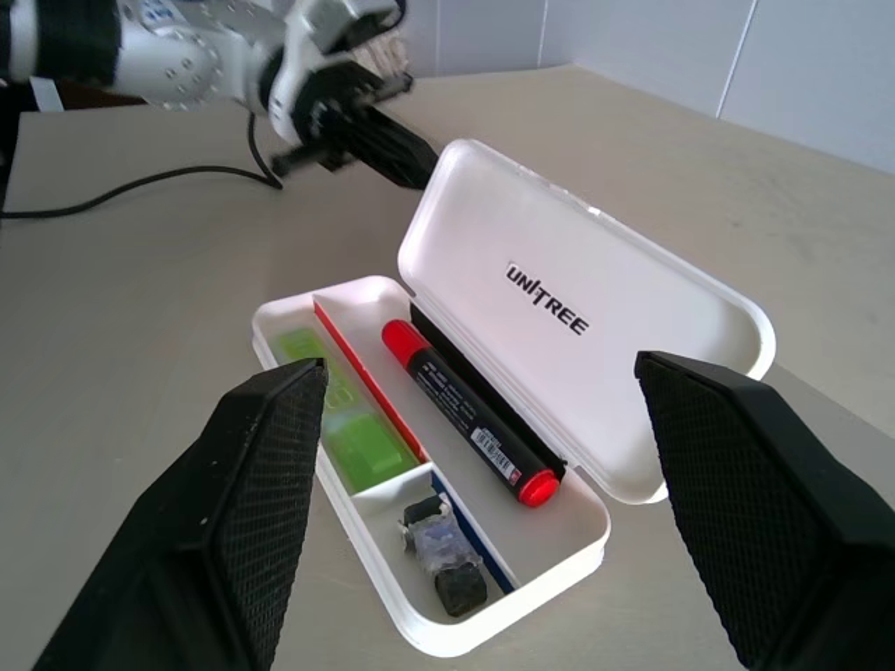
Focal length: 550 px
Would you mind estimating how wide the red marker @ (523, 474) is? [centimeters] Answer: Just about 1.8 cm.
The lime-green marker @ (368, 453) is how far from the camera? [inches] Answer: About 9.8 in.
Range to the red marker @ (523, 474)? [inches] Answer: Roughly 9.2 in.
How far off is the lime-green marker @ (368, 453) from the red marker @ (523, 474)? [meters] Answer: 0.070 m or so.
